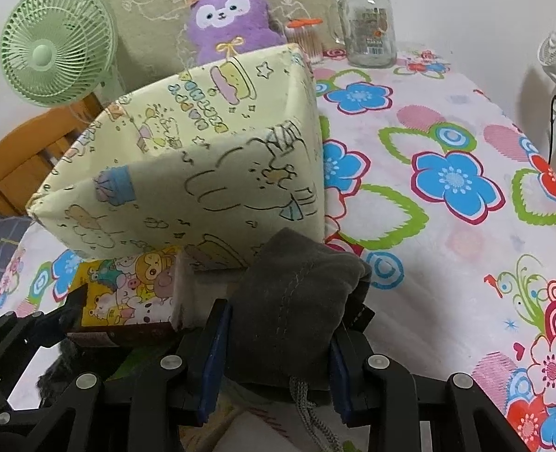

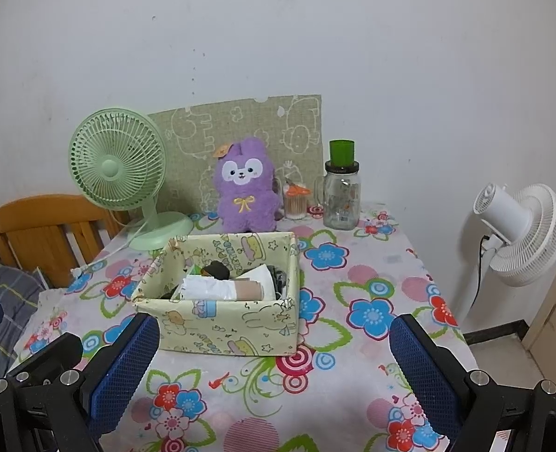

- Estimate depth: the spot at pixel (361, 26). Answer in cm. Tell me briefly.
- 52.9 centimetres or so.
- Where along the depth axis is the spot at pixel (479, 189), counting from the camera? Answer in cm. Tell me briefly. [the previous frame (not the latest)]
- It's roughly 18.3 centimetres from the lens.
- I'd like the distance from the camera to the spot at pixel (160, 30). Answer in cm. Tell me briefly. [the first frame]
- Somewhere near 43.5 centimetres.
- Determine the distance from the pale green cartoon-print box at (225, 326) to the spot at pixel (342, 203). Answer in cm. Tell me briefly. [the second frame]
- About 37.6 centimetres, straight-line.
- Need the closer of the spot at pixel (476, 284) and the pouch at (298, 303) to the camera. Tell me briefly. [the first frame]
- The pouch at (298, 303) is nearer.
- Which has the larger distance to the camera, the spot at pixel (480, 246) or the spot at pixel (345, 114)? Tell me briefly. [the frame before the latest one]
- The spot at pixel (345, 114).
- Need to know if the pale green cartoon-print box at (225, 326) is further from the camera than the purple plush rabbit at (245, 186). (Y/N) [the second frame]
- N.
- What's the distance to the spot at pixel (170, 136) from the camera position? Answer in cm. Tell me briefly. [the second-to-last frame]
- Estimated at 26.9 centimetres.
